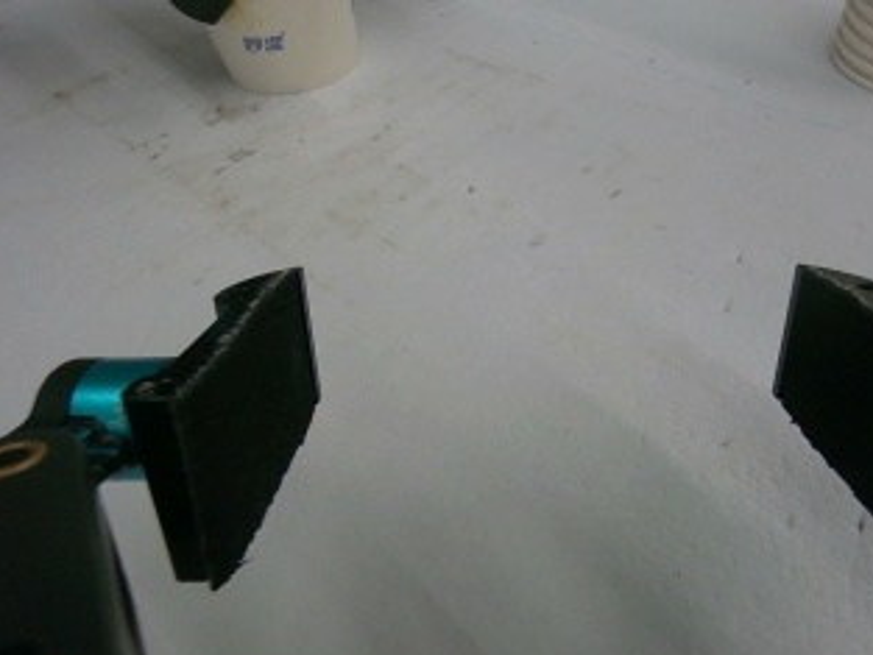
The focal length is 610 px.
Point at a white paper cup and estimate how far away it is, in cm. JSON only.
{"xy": [283, 40], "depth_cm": 21.9}
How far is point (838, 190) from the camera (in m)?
0.180
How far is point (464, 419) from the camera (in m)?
0.135
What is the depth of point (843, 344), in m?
0.091
